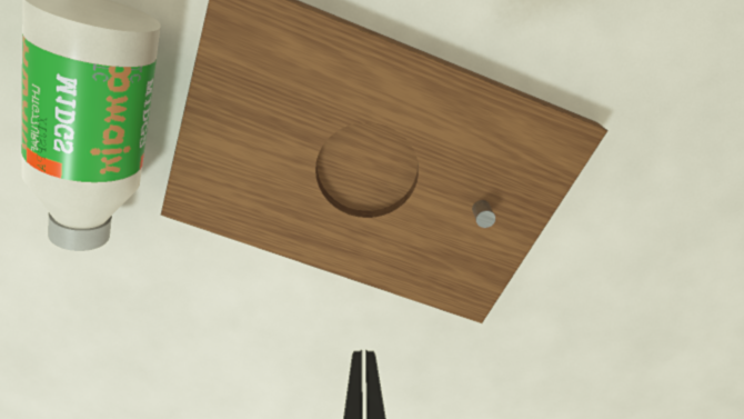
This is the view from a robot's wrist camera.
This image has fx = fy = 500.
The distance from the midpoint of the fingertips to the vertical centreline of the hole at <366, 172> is 0.003 m.
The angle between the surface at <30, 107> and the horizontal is 32 deg.
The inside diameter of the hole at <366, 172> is 0.054 m.
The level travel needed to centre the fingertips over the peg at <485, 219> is 0.065 m.
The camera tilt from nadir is 27 deg.
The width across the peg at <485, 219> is 0.010 m.
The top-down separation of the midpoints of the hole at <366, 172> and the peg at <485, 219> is 0.065 m.
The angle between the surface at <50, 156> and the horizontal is 5 deg.
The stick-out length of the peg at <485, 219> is 0.013 m.
